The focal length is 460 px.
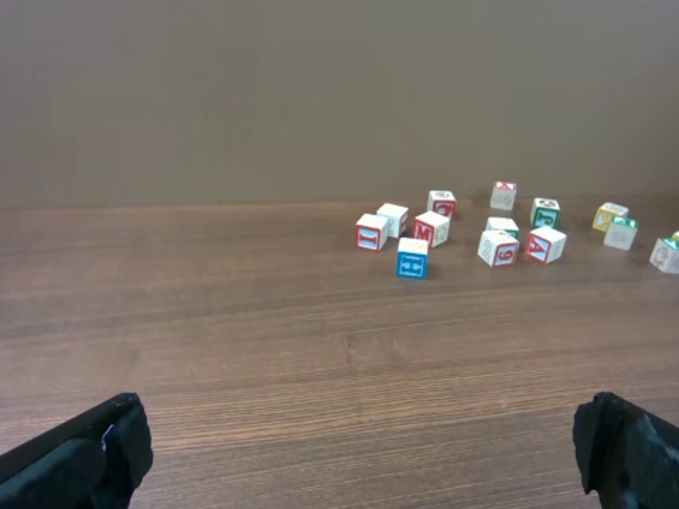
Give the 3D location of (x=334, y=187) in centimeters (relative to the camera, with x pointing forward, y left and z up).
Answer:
(62.5, 0.6, 9.1)

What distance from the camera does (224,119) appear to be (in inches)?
22.06

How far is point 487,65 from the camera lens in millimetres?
568

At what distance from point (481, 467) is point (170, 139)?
0.49 metres

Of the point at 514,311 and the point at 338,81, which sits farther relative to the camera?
the point at 338,81

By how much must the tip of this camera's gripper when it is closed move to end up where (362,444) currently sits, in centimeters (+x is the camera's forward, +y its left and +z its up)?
(19.9, -1.0, -8.8)

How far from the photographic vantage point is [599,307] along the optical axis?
1.411 ft

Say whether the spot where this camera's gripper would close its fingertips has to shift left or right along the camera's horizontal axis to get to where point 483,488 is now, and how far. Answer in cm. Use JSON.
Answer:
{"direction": "right", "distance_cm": 8.0}

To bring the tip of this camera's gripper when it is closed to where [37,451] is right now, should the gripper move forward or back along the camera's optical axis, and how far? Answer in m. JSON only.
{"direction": "back", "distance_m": 0.024}

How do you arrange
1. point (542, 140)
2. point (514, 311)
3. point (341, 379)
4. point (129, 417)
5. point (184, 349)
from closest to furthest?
point (129, 417) < point (341, 379) < point (184, 349) < point (514, 311) < point (542, 140)

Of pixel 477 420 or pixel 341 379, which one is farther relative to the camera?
pixel 341 379

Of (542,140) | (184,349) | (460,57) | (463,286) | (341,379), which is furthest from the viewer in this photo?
(542,140)

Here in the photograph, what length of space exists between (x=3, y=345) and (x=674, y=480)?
17.22 inches

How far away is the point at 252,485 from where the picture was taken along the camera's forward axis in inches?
10.57

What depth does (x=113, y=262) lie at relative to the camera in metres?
0.48

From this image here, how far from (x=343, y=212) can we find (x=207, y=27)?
261mm

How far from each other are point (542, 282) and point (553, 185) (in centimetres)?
26.9

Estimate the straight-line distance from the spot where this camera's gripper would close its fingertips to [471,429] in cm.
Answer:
24.1

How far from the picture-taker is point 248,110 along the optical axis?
559mm

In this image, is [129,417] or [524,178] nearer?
[129,417]

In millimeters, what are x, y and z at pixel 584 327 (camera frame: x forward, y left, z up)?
(403, -224, -67)

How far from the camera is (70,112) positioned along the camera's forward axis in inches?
21.04

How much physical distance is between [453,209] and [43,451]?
551mm

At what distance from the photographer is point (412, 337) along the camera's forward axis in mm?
388

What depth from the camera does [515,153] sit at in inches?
25.03

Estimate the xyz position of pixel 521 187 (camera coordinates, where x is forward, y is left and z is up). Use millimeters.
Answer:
(666, -271, 100)

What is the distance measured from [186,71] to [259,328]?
0.32 metres
